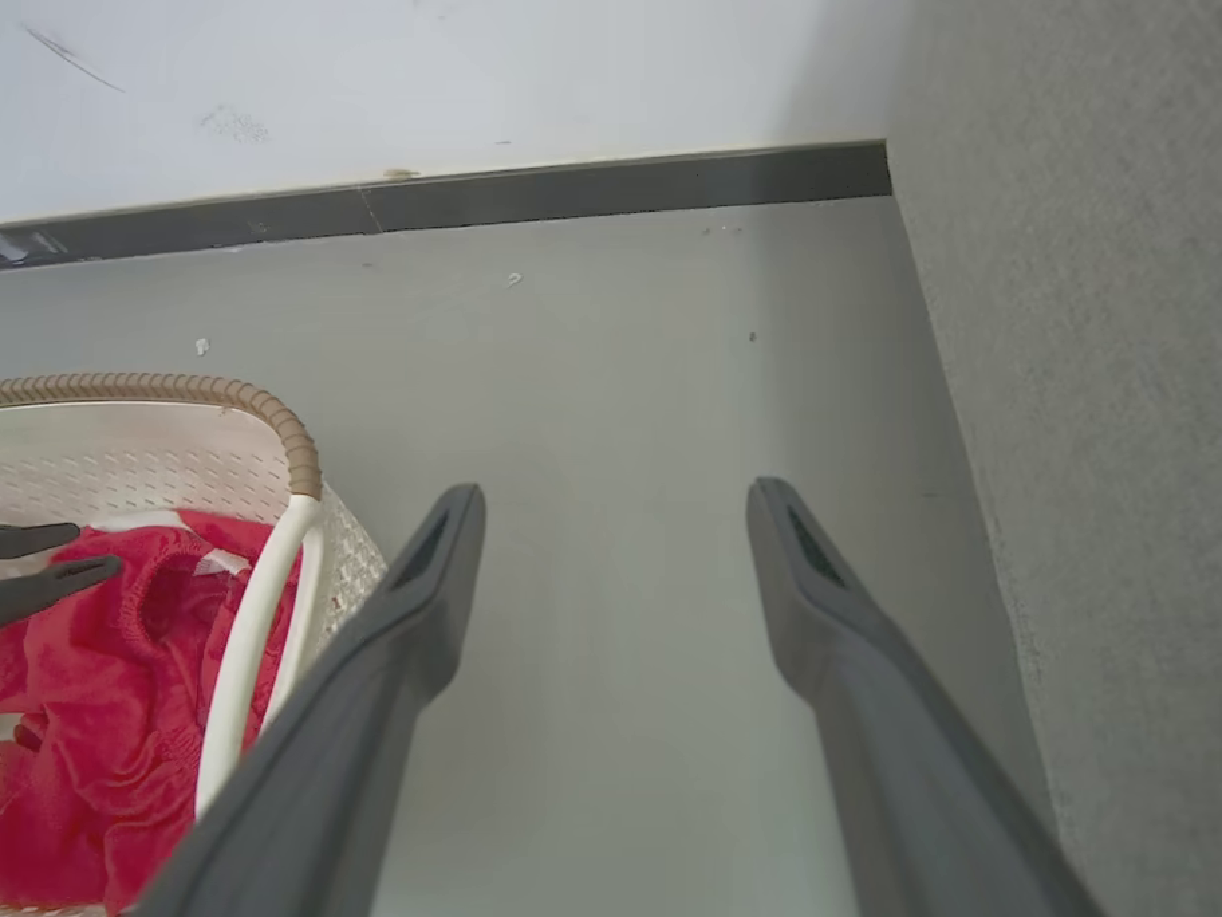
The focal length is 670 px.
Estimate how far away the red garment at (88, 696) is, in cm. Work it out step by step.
Actual span ~ 18.1 cm
Edge pixels: (34, 905), (132, 530)
Span in the image = sqrt((132 - 34)**2 + (905 - 530)**2) = 388 px
Depth = focal length * actual span / span in the image = 670 * 18.1 / 388 = 31.3 cm
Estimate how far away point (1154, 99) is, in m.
0.144
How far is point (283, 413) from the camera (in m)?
0.261
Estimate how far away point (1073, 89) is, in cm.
17.3
